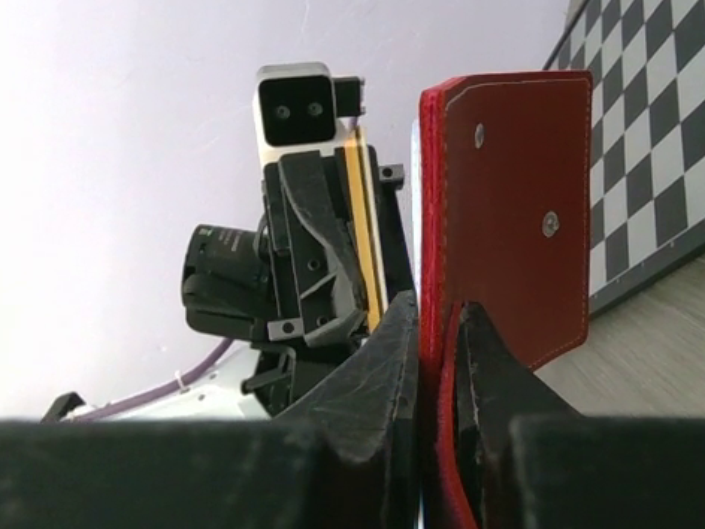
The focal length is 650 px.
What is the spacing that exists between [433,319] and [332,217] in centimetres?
21.5

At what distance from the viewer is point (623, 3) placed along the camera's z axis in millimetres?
482

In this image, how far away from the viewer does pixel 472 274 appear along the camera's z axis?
0.424 ft

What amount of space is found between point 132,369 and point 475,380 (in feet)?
2.738

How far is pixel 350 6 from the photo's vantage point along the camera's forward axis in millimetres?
756

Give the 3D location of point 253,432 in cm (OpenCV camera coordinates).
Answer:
(-0.5, 0.9, 3.5)

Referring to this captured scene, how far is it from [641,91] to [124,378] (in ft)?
2.316

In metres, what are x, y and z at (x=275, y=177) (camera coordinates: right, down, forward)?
(-0.040, -0.048, 0.357)

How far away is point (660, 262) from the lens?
14.50 inches

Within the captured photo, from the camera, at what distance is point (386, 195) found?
37.1 centimetres

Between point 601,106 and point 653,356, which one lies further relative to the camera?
point 601,106

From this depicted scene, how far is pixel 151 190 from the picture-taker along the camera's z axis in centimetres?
81.1

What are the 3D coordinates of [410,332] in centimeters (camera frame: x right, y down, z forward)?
(1.0, 1.2, 11.4)

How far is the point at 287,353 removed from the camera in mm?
444

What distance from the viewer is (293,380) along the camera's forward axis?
17.10 inches

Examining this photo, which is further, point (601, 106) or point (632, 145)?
point (601, 106)

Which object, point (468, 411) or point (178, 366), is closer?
point (468, 411)

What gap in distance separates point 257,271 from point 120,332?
496 mm

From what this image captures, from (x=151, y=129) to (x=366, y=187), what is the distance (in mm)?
531

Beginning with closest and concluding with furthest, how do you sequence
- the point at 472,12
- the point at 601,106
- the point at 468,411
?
the point at 468,411
the point at 601,106
the point at 472,12

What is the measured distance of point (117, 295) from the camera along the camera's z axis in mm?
842

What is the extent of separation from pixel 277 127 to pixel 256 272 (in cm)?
9.5

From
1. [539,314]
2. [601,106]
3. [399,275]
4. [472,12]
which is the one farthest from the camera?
[472,12]
